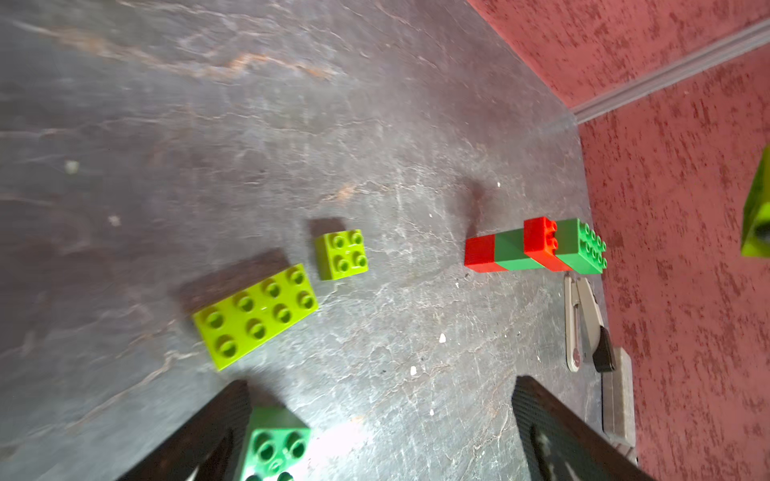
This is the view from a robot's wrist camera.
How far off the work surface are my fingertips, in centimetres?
11.0 centimeters.
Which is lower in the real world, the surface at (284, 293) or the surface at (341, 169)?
The surface at (341, 169).
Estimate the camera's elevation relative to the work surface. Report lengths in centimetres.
19.1 centimeters.
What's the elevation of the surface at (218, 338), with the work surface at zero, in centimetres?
2.0 centimeters.
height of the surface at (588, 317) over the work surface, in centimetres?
3.1 centimeters.
